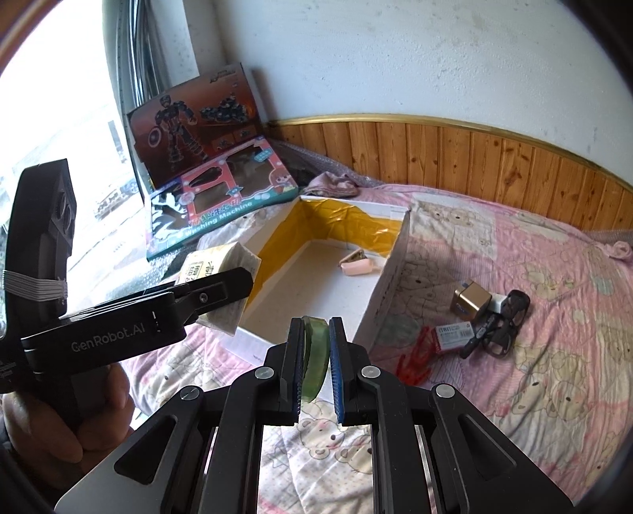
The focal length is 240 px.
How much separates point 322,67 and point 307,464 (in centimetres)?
91.0

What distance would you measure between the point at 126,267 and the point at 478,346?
35.42 inches

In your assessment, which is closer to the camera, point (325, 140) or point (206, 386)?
point (206, 386)

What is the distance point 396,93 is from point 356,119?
15.4 centimetres

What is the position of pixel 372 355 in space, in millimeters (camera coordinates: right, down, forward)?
(86, 137, 333)

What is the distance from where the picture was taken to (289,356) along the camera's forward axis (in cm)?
8.4

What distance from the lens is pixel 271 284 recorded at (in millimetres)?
471

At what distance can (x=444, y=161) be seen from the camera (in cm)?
57.2

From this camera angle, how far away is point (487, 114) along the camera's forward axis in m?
0.42

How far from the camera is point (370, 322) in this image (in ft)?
0.89

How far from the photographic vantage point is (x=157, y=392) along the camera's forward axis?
0.31 metres

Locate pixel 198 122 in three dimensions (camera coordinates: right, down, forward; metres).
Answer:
(-0.397, -0.484, 0.679)

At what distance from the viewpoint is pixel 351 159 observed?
29.12 inches

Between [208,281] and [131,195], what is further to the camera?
[131,195]

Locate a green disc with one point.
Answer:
(315, 356)

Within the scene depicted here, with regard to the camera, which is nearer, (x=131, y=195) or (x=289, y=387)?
(x=289, y=387)

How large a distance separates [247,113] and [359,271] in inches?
27.09

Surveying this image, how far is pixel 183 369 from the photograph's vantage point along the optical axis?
35.2 centimetres
